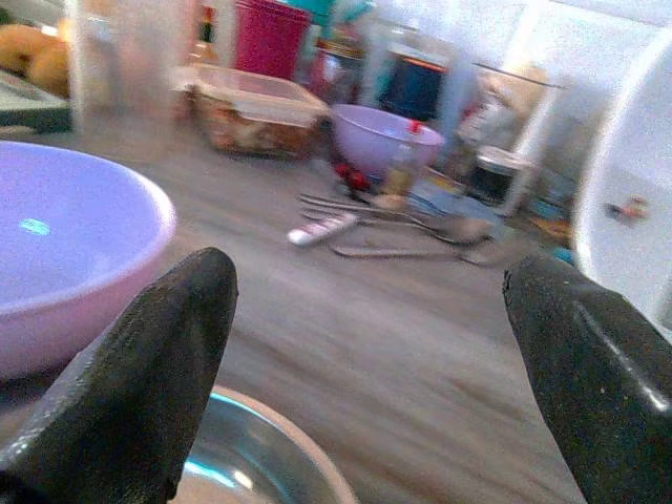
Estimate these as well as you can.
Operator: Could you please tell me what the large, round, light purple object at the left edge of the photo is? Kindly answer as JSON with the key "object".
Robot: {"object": "bowl"}
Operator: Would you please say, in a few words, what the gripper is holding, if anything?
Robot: Nothing; it is empty.
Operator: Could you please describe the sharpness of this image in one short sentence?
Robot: The image is somewhat blurry and grainy, especially in the background.
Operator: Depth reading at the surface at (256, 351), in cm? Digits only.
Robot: 22.0
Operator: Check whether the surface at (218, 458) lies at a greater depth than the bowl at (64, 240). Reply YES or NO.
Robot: NO
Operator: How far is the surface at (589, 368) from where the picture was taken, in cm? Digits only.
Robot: 6.7
